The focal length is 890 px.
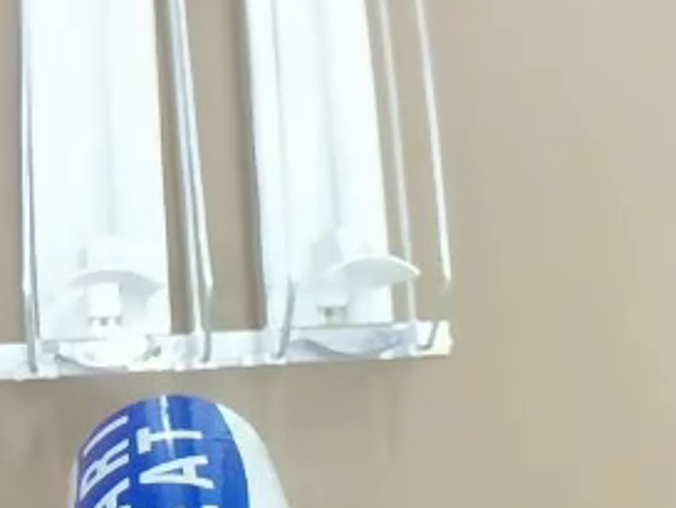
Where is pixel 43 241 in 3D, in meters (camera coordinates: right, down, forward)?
(-0.143, -0.009, 0.422)

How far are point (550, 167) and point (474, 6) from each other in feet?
0.340

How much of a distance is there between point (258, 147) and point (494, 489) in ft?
0.733

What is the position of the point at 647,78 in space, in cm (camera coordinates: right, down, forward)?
(19.9, -11.7, 55.0)

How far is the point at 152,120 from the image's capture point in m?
0.447

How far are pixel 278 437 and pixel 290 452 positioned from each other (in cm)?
1.0

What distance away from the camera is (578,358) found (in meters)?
0.506

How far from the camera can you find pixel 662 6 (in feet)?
1.852

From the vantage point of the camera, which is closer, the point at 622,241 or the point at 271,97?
the point at 271,97

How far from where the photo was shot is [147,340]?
16.90 inches

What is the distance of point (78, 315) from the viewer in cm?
41.9

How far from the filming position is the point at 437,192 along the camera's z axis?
494mm

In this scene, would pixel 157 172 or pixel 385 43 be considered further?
pixel 385 43

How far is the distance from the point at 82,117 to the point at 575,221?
282mm

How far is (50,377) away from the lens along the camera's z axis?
1.375 feet

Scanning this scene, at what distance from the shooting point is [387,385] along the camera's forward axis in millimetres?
469

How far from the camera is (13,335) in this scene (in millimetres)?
417

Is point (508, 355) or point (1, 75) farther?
point (508, 355)

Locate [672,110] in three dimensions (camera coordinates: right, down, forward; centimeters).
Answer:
(21.6, -9.8, 55.3)

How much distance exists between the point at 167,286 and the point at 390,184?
13.3 cm

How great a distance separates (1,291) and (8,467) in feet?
0.288
